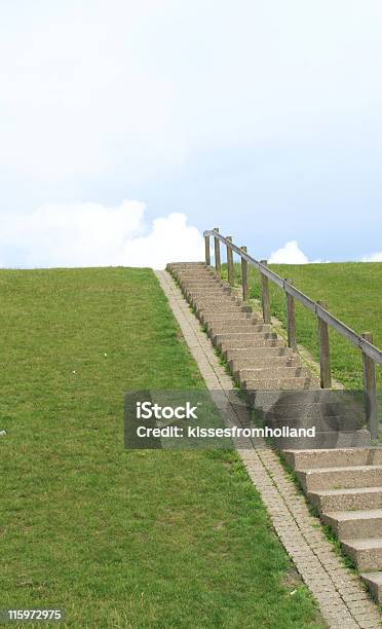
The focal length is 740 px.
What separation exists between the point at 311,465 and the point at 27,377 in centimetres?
649

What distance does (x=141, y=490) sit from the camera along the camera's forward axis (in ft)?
32.2

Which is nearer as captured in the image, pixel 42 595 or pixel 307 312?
pixel 42 595

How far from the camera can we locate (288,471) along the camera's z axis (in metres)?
10.5

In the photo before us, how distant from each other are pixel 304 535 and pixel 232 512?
951 mm

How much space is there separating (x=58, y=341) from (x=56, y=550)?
29.9 feet

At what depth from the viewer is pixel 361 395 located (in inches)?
516

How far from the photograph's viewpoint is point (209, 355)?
16094 millimetres

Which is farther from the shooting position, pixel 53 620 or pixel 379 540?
pixel 379 540

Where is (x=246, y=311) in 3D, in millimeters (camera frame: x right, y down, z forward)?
(1449, -66, 19188)

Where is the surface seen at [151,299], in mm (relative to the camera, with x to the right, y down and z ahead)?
(-1181, -445, 22141)

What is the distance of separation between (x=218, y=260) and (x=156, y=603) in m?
18.7

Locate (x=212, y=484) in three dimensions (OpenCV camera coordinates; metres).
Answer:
(0.28, 2.29, 9.97)

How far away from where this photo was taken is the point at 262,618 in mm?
7332

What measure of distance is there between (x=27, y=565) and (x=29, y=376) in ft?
22.1

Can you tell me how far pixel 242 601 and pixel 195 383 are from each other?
6.41 m

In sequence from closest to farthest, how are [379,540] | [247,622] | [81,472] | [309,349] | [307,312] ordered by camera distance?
[247,622] < [379,540] < [81,472] < [309,349] < [307,312]

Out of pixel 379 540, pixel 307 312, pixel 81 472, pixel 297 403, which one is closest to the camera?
pixel 379 540

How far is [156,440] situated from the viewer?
37.4ft

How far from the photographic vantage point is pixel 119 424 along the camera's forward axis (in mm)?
11914

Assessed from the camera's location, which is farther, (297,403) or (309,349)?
(309,349)

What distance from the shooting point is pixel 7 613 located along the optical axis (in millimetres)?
7441

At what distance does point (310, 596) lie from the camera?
7.75 m
